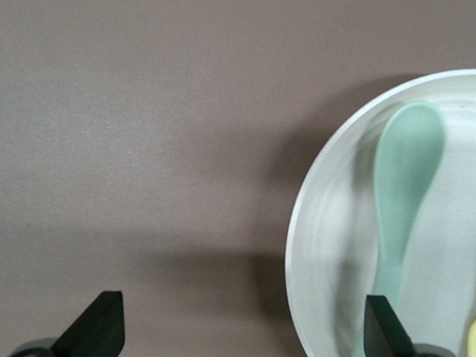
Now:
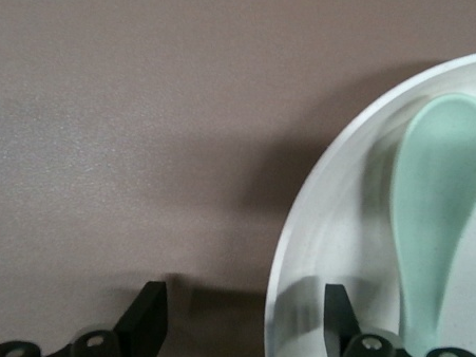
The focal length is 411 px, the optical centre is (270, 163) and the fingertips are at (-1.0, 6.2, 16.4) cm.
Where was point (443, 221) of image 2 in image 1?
[410, 192]
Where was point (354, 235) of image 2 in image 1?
[347, 200]
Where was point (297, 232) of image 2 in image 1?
[307, 198]
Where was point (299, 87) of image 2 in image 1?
[310, 92]
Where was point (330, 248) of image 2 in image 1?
[331, 209]
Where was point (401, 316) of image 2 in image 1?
[378, 257]
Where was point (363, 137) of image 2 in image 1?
[355, 130]
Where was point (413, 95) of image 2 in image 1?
[391, 101]
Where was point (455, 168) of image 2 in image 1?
[419, 154]
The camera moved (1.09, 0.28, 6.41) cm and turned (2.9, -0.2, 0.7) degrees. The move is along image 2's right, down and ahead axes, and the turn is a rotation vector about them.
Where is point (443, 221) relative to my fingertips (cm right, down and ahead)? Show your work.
In image 1: (410, 192)
Lens distortion: small
Corrected for the turn = (410, 192) rotated by (-2.9, 0.2, -0.7) degrees = (413, 211)
Parallax in x = 413 - 443 = -30 px
Pixels from centre = 413 - 270 = 143 px
Depth = (focal length * move right - pixels from centre * move ahead) / parallax = (411 * 1.09 - 143 * 6.41) / (-30) = (447.99 - 916.63) / (-30) = -468.64 / (-30) = 15.6 cm
Right of the camera = (x - centre x) * depth / focal length = (443 - 270) * 15.6 / 411 = 6.6 cm
Down from the camera = (y - centre y) * depth / focal length = (221 - 163) * 15.6 / 411 = 2.2 cm
From the fingertips = (right, down, depth) - fingertips = (6.6, 2.2, 15.6) - (-1.0, 6.2, 16.4) = (7.6, -4.0, -0.8) cm
Between the fingers? no
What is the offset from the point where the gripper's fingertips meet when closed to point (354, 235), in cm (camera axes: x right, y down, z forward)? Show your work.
In image 1: (347, 200)
Lens distortion: small
Corrected for the turn = (347, 200) rotated by (-2.9, 0.2, -0.7) degrees = (350, 220)
Parallax in y = 220 - 235 = -15 px
Pixels from centre = 220 - 163 = 57 px
Depth = (focal length * move down - pixels from centre * move ahead) / parallax = (411 * 0.28 - 57 * 6.41) / (-15) = (115.08 - 365.37) / (-15) = -250.29 / (-15) = 16.7 cm
Right of the camera = (x - centre x) * depth / focal length = (354 - 270) * 16.7 / 411 = 3.4 cm
Down from the camera = (y - centre y) * depth / focal length = (235 - 163) * 16.7 / 411 = 2.9 cm
From the fingertips = (right, down, depth) - fingertips = (3.4, 2.9, 16.7) - (-1.0, 6.2, 16.4) = (4.4, -3.3, 0.3) cm
Between the fingers? no
